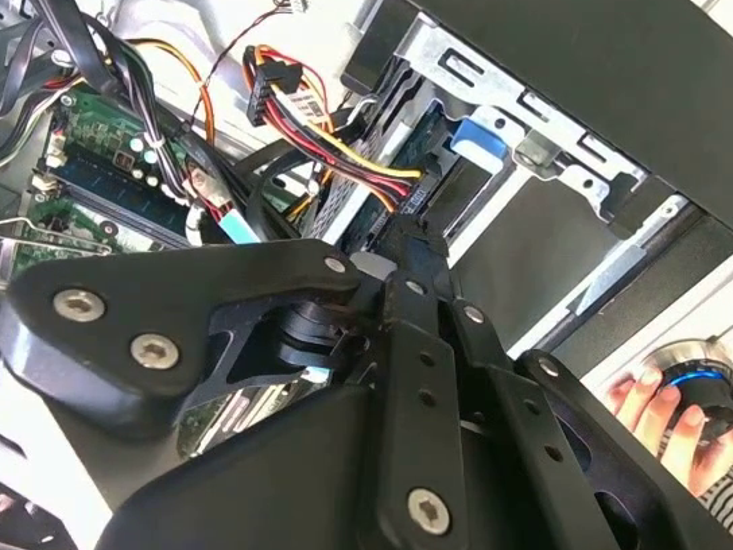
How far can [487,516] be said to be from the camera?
74mm

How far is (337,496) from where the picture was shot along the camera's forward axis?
0.07 m

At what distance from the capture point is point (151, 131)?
0.25 m

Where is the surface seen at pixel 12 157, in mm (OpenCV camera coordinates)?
(-211, -70, 320)

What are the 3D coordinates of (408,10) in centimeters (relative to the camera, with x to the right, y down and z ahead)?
(1.0, -6.5, 13.1)

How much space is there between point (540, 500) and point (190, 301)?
0.06 m

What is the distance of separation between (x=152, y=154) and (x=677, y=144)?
27.0 cm

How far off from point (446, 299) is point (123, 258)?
0.249 feet

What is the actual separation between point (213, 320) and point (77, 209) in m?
0.31

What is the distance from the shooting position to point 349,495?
0.221 feet

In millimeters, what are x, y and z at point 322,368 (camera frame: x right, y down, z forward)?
(-9, 19, 110)

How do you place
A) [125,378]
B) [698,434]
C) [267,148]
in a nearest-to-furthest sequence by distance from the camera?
[125,378] → [267,148] → [698,434]

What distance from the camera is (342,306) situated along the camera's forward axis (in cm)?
11.2

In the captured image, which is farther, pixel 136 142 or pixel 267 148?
pixel 136 142

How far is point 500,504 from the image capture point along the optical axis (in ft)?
0.25

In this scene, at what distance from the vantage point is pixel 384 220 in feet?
0.61

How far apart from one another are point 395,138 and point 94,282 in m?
0.12

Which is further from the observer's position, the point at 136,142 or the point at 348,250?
the point at 136,142

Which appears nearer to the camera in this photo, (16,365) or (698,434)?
(16,365)

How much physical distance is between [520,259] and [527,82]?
13.8 cm

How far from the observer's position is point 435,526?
61 mm

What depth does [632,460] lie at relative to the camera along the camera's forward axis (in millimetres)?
95

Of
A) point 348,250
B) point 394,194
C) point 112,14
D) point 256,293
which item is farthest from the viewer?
point 112,14
